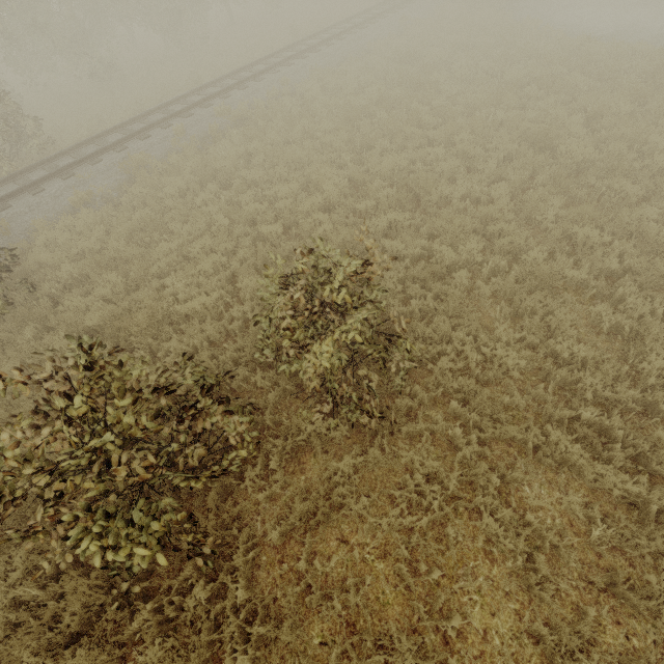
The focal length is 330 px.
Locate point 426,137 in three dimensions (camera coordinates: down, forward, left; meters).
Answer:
(-5.97, 10.19, -2.91)

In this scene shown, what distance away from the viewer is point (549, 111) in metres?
9.28

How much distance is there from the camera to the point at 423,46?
47.6 ft

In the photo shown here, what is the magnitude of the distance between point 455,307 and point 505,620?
13.9 ft

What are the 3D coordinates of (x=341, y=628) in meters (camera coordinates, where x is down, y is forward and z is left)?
(3.30, 3.70, -0.11)

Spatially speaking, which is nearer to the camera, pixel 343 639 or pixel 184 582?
pixel 343 639

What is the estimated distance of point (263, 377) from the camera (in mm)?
5723

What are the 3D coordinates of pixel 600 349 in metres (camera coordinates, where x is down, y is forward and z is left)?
(0.27, 5.25, -4.24)

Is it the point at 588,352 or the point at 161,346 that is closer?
the point at 588,352

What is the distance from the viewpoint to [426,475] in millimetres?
4531

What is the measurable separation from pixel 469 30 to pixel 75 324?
20.6 meters

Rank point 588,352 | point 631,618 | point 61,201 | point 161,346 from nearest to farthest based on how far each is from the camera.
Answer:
point 631,618 < point 588,352 < point 161,346 < point 61,201

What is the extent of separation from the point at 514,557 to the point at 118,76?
26902 mm

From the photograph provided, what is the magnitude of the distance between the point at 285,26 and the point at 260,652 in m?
30.7

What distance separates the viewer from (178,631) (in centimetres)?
388

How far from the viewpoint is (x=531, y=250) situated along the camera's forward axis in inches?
241

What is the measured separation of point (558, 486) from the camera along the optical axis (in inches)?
167

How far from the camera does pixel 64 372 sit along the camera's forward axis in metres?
3.31

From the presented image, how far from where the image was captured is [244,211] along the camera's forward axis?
8.57m

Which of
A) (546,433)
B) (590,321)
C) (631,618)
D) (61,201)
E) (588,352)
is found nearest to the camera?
(631,618)

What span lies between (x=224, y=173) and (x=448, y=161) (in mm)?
6597

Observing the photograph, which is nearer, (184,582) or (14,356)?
(184,582)

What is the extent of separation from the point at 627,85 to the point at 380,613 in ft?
47.7
